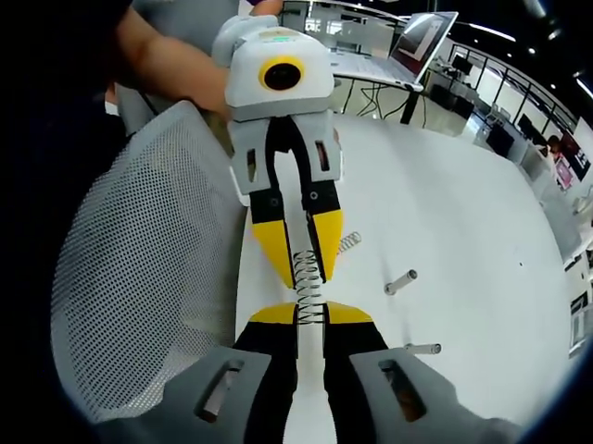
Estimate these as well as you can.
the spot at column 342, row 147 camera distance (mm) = 387
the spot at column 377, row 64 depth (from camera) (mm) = 417
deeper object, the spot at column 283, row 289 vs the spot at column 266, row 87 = spot at column 283, row 289
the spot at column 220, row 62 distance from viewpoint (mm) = 95
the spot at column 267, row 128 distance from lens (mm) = 135
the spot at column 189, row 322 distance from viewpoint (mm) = 173
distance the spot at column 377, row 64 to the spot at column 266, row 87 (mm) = 545
